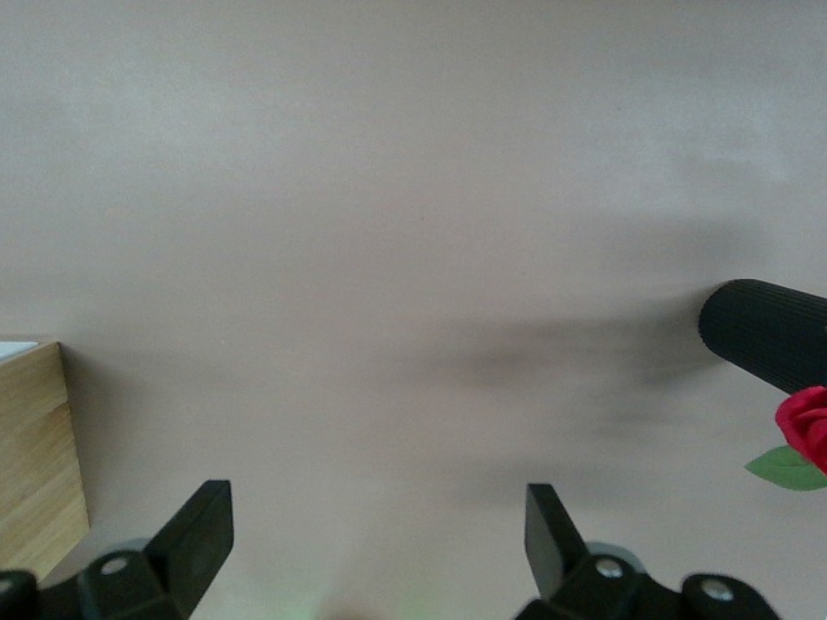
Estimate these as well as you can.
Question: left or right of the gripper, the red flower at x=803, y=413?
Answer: right

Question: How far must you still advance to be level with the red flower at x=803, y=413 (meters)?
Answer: 0.078 meters

